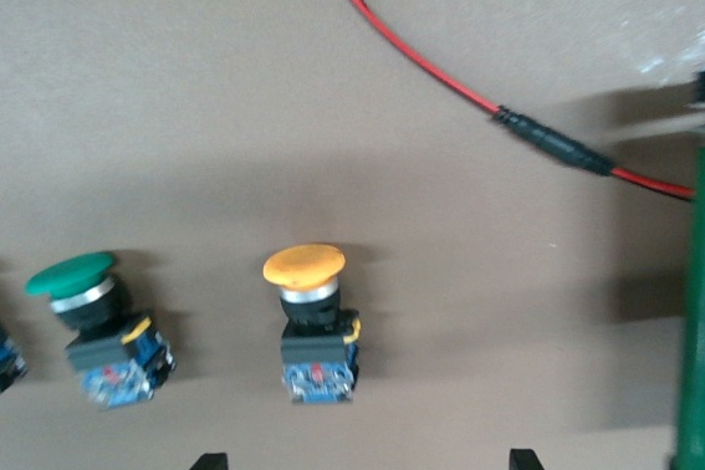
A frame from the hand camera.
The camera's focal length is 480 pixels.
- Would a small leftward shift of the gripper, as seen by the wrist camera, take it away from or toward the green-capped button at pixel x=70, y=277?
(1) toward (2) away from
- (1) toward
- Suppose the green-capped button at pixel x=70, y=277 was accidentally set down in the yellow button at pixel x=307, y=267's spot. To return it, should it go right or left in this view?
(1) left (2) right
- (1) left
